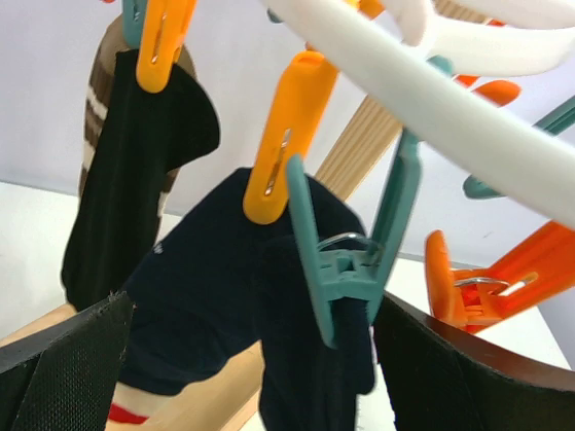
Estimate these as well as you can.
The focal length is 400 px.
**Would you disagree or agree that, from the camera's view, the teal clip at column 130, row 23 is not on the gripper's left?
1) disagree
2) agree**
1

**Where would you grab the teal clip at column 130, row 23, its left or right side, to pull it out toward the nearest side edge of the image?
1) left
2) right**
1

